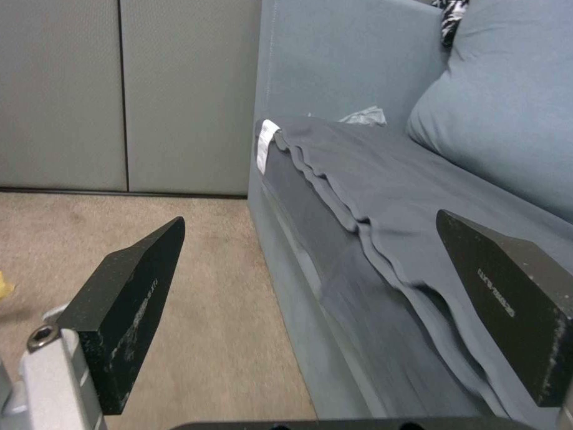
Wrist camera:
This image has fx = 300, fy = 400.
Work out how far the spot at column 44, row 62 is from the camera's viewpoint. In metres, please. 0.765 m
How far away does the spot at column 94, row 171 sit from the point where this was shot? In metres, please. 0.928 m
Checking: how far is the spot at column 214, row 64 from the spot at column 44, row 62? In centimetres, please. 42.4 cm
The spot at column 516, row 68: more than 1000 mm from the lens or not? No
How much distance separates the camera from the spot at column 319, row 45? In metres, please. 0.789 m
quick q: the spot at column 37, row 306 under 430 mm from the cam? No
